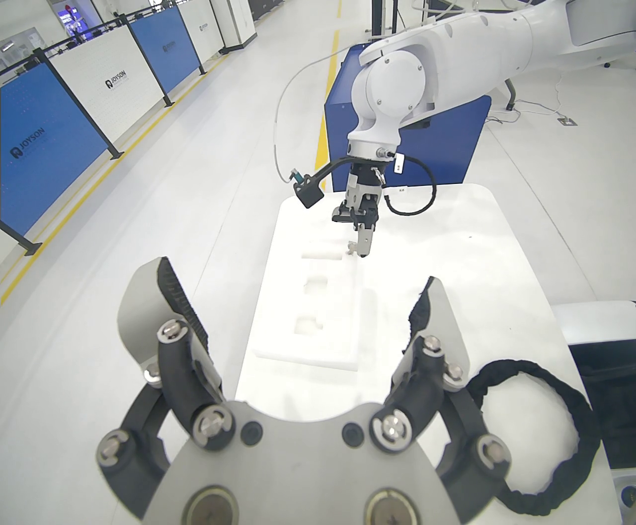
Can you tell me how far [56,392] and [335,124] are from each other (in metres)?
1.813

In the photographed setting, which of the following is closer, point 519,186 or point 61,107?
point 519,186

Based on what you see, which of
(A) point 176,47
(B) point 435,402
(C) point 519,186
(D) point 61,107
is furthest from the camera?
(A) point 176,47

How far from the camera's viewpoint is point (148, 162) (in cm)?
254.5

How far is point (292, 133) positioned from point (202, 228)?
53.32 inches

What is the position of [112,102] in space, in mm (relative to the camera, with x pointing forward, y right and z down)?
(2757, -2385, -2038)

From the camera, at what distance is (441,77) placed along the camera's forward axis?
303mm

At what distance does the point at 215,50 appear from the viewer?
4.681 m

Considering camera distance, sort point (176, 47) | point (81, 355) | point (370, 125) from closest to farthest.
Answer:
point (370, 125), point (81, 355), point (176, 47)

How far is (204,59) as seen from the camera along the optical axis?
173.90 inches

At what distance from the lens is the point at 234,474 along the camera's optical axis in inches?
2.02

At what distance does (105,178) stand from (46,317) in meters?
1.788

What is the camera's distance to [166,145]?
272.2cm

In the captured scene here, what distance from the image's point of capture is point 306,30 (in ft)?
16.172

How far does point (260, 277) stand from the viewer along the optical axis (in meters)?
1.361

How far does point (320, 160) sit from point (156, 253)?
4.739 feet

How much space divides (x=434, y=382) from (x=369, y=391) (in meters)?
0.382

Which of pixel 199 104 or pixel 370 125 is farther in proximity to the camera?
pixel 199 104

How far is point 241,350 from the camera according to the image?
1.129 metres

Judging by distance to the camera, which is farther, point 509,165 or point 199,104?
point 199,104

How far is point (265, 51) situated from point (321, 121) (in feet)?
11.784

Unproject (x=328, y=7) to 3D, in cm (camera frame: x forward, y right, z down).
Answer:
(547.1, 59.1, -642.5)

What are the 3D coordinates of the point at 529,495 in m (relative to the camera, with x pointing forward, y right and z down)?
(0.272, 0.302, 0.306)
